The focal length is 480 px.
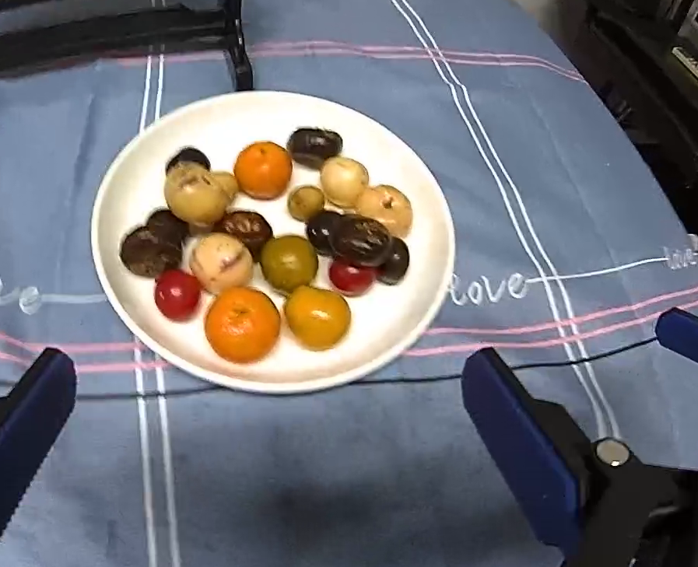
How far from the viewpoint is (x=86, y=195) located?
0.331 metres

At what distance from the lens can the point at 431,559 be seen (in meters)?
0.259

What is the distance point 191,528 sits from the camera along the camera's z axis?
245 millimetres

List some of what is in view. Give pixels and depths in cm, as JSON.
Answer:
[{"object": "white plate", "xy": [412, 195], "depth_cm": 37.3}, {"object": "blue striped cloth", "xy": [267, 537], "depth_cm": 25.2}]

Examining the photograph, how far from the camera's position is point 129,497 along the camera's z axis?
24.4 cm

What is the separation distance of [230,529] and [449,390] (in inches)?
6.55

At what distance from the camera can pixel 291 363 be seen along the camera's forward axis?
29.8cm

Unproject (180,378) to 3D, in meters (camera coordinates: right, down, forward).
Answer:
(-0.104, 0.062, 0.286)

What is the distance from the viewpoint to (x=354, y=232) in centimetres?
30.8

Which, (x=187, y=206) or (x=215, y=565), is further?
(x=187, y=206)

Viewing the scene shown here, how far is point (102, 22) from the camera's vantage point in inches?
14.56

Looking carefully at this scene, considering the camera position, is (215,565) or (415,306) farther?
(415,306)

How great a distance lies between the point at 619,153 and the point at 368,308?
372 millimetres

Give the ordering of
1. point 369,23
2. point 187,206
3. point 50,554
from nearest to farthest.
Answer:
1. point 50,554
2. point 187,206
3. point 369,23

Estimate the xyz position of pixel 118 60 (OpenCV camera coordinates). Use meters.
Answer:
(-0.238, -0.232, 0.419)

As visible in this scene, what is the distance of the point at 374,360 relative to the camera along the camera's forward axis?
0.928ft

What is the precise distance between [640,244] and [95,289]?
0.480 metres

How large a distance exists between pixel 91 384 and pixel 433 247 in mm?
254
